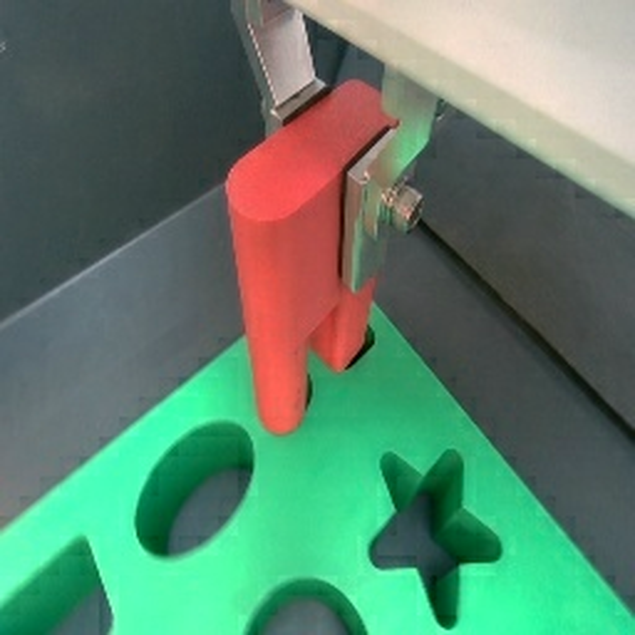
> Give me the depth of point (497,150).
~27.5 cm
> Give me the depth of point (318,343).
~18.1 cm
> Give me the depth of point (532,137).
~6.7 cm
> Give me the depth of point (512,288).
~27.1 cm
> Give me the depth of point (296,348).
~14.0 cm
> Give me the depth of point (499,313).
~28.0 cm
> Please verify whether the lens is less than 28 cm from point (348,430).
yes
